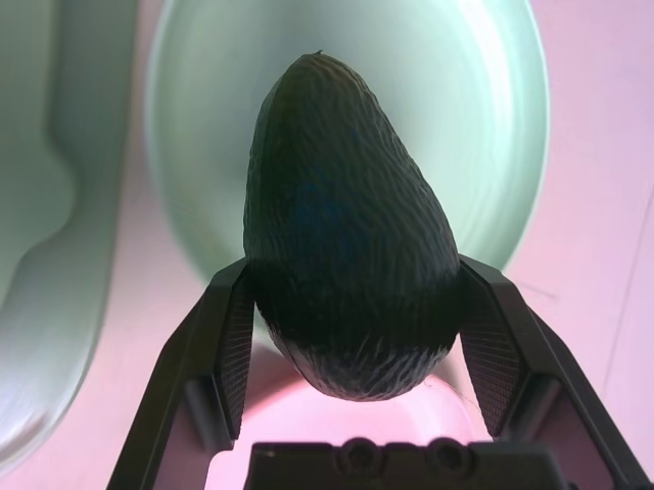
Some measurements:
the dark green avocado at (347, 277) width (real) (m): 0.05
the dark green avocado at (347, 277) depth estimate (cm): 9
